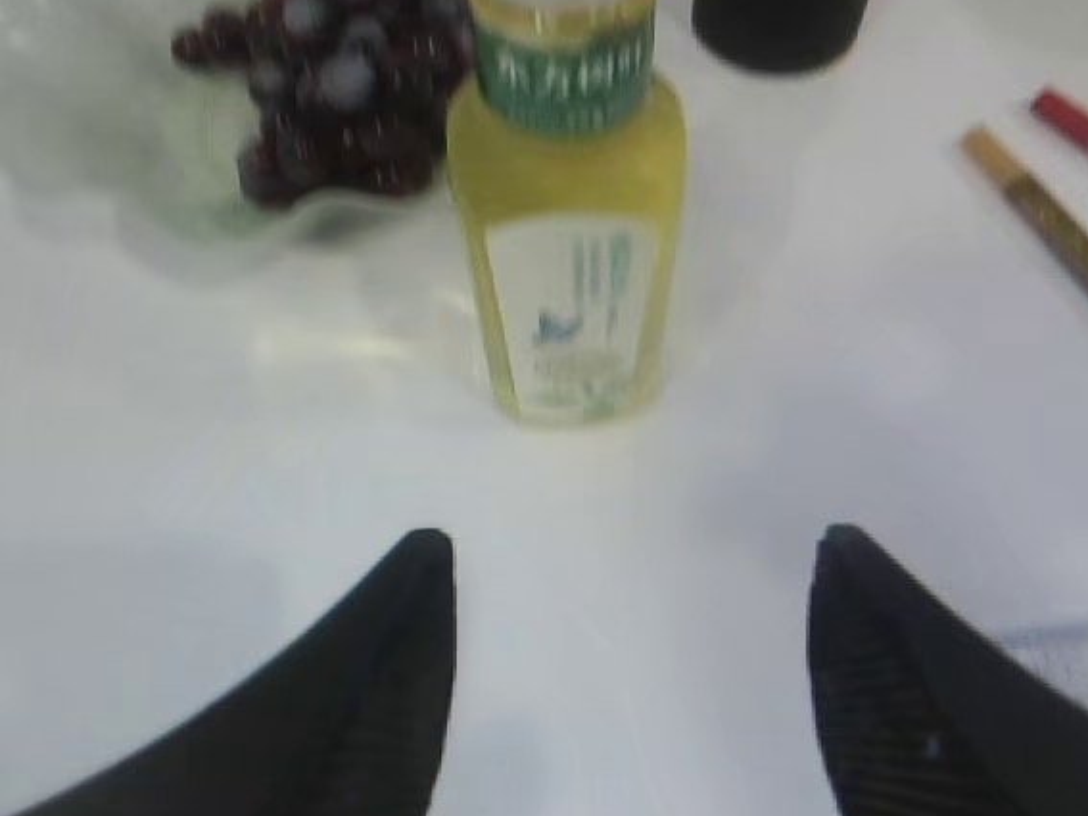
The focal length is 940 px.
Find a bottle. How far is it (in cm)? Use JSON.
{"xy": [565, 125], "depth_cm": 20.6}
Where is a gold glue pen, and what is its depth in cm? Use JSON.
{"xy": [1050, 221], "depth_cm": 37.4}
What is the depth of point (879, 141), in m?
0.408
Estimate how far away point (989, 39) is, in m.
0.443
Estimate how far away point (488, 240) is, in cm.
23.2
